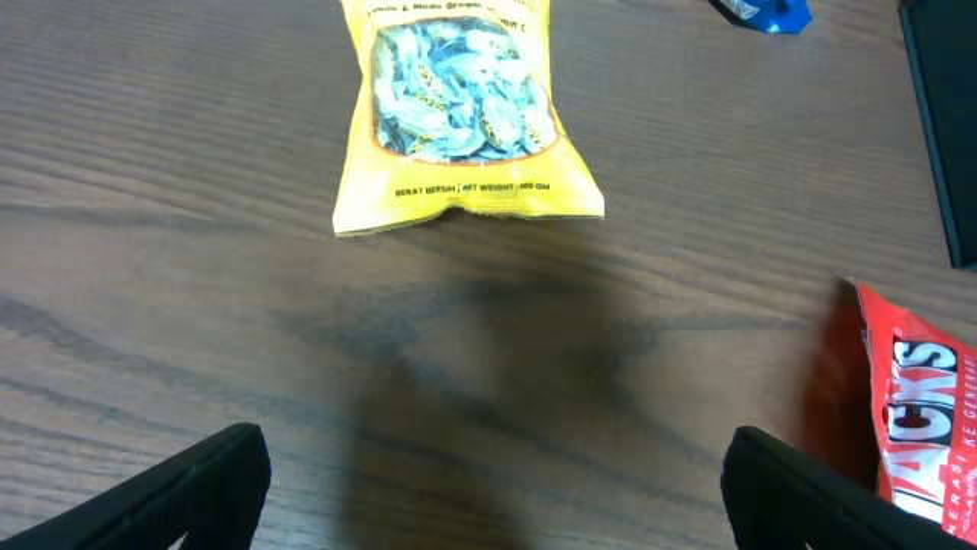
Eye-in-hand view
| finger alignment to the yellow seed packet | Left by 0.013 meters, up by 0.031 meters |
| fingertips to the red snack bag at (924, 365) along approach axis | 0.084 meters |
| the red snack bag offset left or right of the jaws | Right by 0.167 meters |
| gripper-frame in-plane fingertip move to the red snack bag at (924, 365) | Right by 0.167 meters, down by 0.042 meters |
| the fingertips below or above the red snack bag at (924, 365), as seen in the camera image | Below |
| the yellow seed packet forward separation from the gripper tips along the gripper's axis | 0.136 meters |
